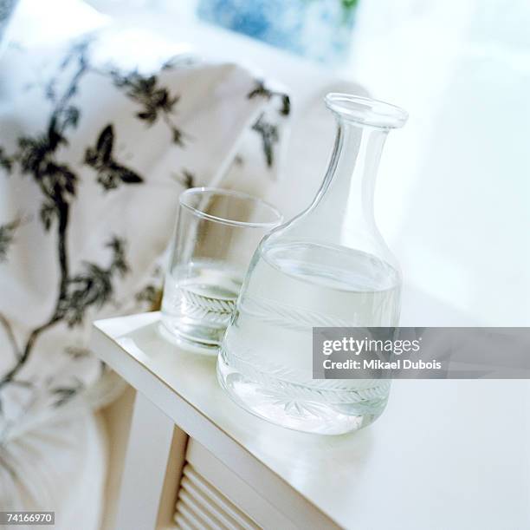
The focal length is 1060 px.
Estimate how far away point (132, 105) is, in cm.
91.0
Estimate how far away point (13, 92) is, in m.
0.94
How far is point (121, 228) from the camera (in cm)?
90.6
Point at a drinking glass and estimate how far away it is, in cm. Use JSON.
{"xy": [210, 264], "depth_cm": 74.3}
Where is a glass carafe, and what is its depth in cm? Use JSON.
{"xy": [319, 289], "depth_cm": 65.0}
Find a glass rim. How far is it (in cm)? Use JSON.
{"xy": [229, 194], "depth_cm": 78.4}
